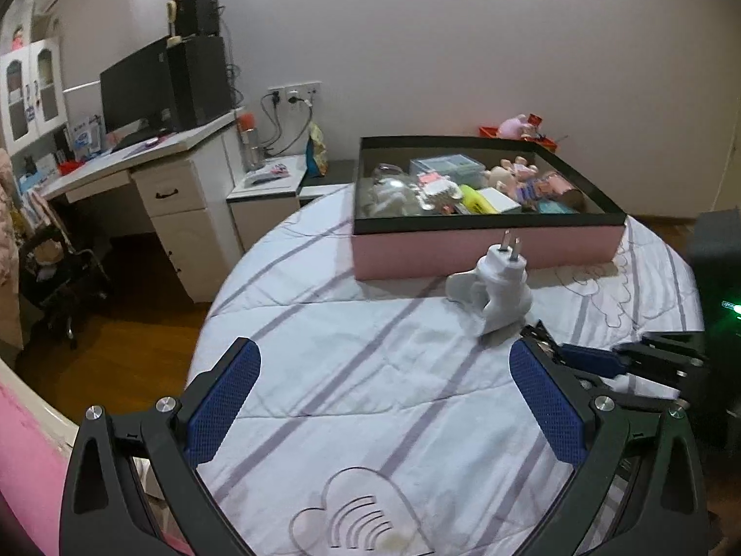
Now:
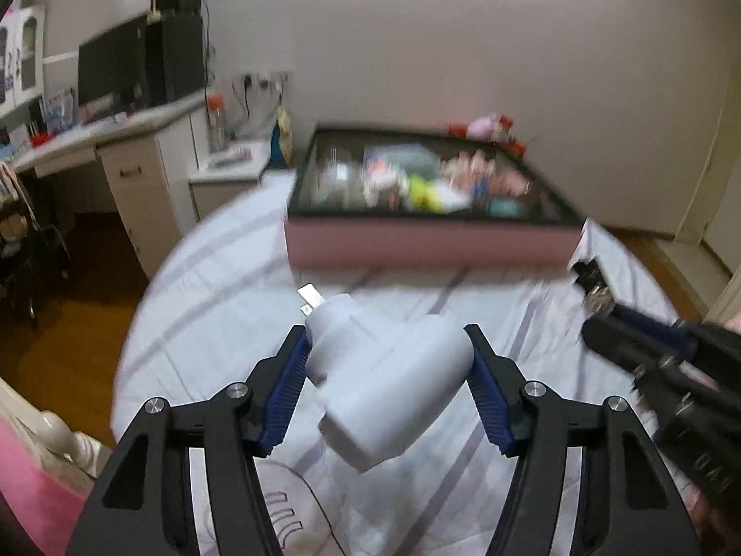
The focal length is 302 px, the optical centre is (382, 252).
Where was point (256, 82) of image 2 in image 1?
[285, 98]
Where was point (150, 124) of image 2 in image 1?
[182, 145]
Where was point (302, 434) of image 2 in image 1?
[387, 438]
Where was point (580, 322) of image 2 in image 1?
[630, 315]
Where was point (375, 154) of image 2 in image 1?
[423, 166]
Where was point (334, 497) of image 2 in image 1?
[421, 495]
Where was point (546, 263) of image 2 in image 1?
[594, 259]
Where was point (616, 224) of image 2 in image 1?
[649, 214]
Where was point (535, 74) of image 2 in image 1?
[557, 70]
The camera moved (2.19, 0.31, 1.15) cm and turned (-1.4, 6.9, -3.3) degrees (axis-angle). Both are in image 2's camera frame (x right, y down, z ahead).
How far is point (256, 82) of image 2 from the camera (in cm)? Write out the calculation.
Match in image 1: (285, 98)
Lens distortion: too large to triangulate
Depth by eye ~ 108.2 cm
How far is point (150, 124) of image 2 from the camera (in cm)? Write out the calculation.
Match in image 1: (182, 145)
Lens distortion: too large to triangulate
Depth by eye ~ 66.0 cm
